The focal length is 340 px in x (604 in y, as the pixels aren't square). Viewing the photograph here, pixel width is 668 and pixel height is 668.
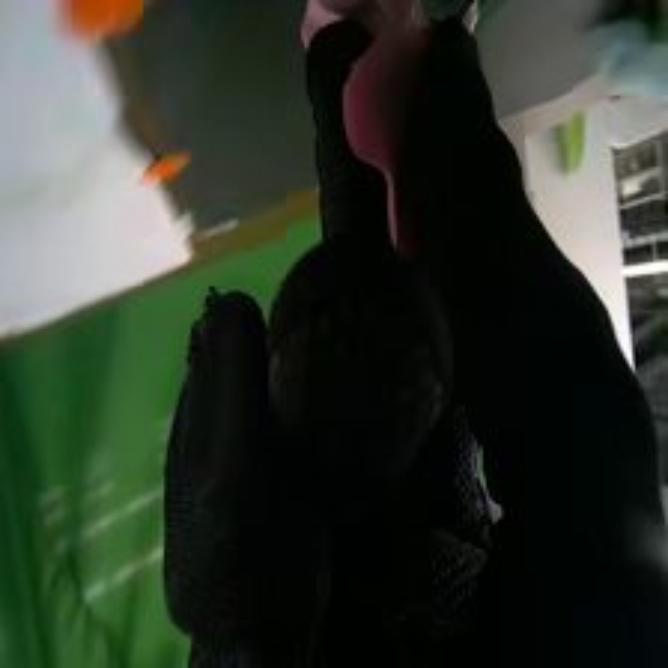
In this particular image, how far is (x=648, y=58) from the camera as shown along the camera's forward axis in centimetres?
20.8

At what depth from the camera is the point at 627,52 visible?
0.217 m

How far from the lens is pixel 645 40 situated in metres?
0.209

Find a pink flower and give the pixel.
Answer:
(380, 105)
